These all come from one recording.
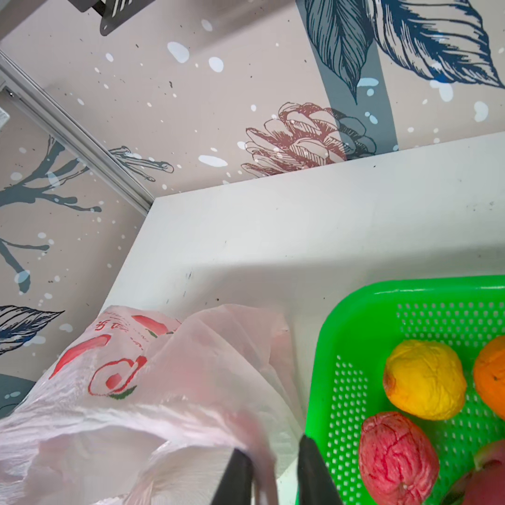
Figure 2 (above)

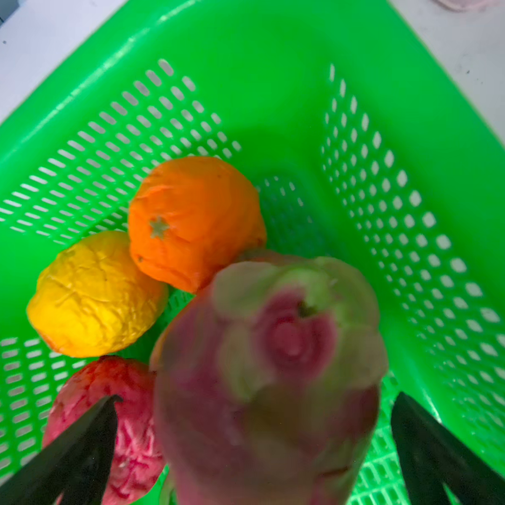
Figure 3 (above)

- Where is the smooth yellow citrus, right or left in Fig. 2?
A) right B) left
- A
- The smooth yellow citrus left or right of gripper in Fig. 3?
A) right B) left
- B
